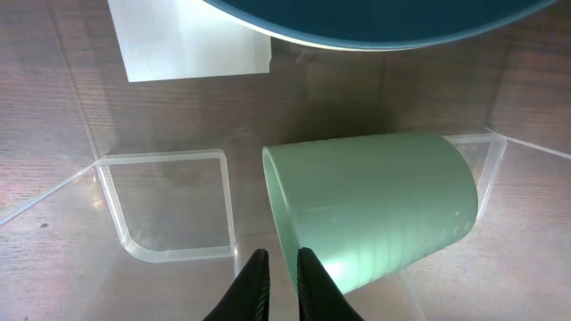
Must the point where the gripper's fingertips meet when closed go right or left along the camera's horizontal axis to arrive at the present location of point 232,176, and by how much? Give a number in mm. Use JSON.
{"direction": "left", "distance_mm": 32}

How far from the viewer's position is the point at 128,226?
186 mm

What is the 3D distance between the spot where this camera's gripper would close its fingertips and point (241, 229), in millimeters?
106

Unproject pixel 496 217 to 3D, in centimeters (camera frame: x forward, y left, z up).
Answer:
(21.6, -15.8, -4.2)

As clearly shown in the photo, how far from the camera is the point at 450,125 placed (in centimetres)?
17.9

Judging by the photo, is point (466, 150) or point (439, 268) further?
point (439, 268)

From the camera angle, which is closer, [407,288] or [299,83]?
[299,83]

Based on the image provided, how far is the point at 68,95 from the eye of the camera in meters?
0.15

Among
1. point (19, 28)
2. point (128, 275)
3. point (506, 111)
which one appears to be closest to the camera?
point (19, 28)

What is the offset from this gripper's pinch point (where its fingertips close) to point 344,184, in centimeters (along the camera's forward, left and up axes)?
(2.5, -2.5, 2.4)

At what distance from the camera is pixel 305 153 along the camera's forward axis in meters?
0.13

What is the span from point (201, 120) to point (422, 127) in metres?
0.13

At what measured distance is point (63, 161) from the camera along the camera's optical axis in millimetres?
164

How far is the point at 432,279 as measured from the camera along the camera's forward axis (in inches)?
9.40

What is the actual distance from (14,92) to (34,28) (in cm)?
3.6

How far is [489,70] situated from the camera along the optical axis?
0.17m

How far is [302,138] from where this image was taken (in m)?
0.17

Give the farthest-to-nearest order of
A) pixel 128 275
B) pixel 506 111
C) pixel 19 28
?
pixel 128 275 → pixel 506 111 → pixel 19 28

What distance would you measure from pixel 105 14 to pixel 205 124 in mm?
69

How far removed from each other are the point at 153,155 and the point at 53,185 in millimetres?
62

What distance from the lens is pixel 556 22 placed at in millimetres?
159

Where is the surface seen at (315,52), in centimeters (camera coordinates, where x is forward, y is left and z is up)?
(15.2, -1.5, 5.7)

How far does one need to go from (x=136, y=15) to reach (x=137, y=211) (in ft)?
0.37

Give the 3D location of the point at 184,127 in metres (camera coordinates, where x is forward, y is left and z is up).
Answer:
(0.162, 0.057, 0.019)

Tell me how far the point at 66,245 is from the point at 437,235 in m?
0.22

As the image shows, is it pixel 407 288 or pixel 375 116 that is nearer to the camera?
pixel 375 116

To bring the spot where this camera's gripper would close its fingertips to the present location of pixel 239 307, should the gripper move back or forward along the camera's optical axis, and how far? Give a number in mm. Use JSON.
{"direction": "back", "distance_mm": 36}
